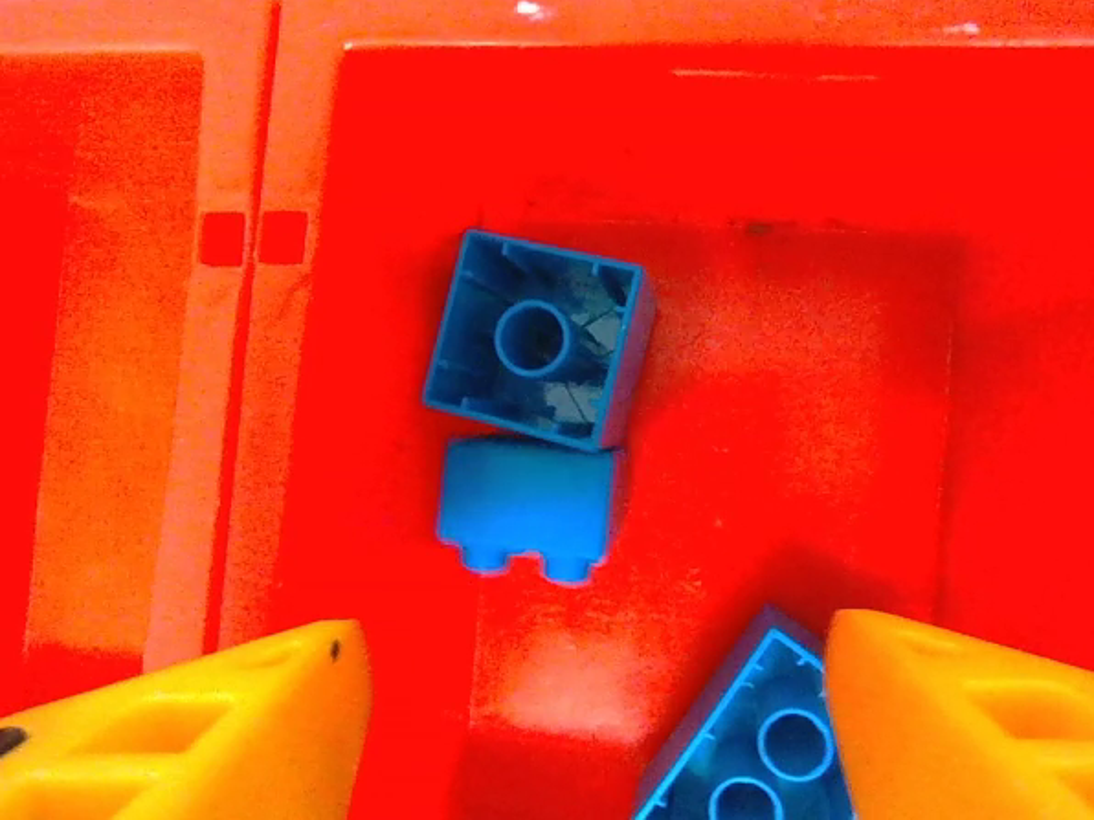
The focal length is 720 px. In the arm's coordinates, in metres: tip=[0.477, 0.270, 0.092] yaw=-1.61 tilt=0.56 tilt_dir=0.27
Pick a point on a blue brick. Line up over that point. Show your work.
Blue brick: pixel (516, 494)
Where the gripper would land: (653, 567)
Gap right in the image ≈ -0.021 m
Gap up in the image ≈ 0.018 m
Image right, in the arm's axes = (cos(yaw), sin(yaw)) = (cos(-1.61), sin(-1.61)) = (-0.039, -0.999)
Image up, in the arm's axes = (-sin(yaw), cos(yaw)) = (0.999, -0.039)
Move = gap right × image right + gap up × image up = -0.021 × (-0.039, -0.999) + 0.018 × (0.999, -0.039) = (0.019, 0.020) m
Goal = tip + move = (0.477, 0.270) + (0.019, 0.020) = (0.496, 0.290) m
Distance to move = √(0.019² + 0.020²) = 0.028 m
Lined up before the move (within 0.02 m)? 0.028 ≥ 0.02, so no
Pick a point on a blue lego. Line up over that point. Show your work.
Blue lego: pixel (544, 325)
Where the gripper would land: (653, 567)
Gap right in the image ≈ -0.015 m
Gap up in the image ≈ 0.048 m
Image right, in the arm's axes = (cos(yaw), sin(yaw)) = (cos(-1.61), sin(-1.61)) = (-0.039, -0.999)
Image up, in the arm's axes = (-sin(yaw), cos(yaw)) = (0.999, -0.039)
Move = gap right × image right + gap up × image up = -0.015 × (-0.039, -0.999) + 0.048 × (0.999, -0.039) = (0.049, 0.013) m
Goal = tip + move = (0.477, 0.270) + (0.049, 0.013) = (0.526, 0.283) m
Distance to move = √(0.049² + 0.013²) = 0.051 m
Lined up before the move (within 0.02 m)? 0.051 ≥ 0.02, so no
